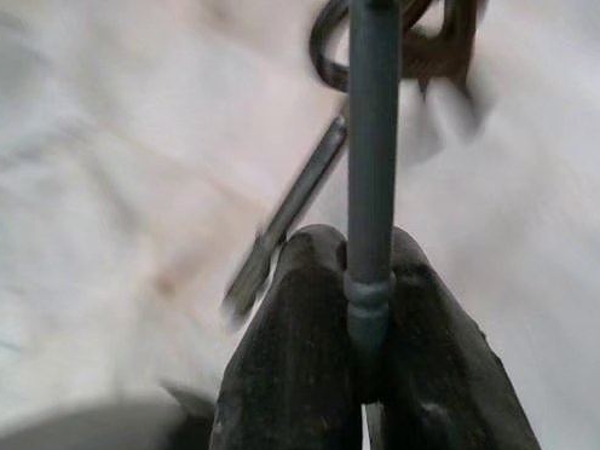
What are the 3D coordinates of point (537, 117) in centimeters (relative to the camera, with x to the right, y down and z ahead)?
(39.0, -17.6, 76.5)

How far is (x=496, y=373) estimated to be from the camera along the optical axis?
0.196 feet

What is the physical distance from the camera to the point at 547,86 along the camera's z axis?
0.770 metres

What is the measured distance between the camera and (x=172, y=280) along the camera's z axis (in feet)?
3.368

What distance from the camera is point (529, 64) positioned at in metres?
0.790

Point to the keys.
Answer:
[410, 6]

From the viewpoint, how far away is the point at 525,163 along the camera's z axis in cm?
75.3

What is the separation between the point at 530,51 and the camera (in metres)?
0.794

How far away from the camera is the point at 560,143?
0.742 meters

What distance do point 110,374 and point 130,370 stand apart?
57 mm

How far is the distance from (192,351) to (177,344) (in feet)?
0.149

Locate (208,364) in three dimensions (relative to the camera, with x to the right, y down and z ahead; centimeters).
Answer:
(-16.7, 25.5, 91.4)

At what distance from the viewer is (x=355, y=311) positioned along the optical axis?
0.213 ft
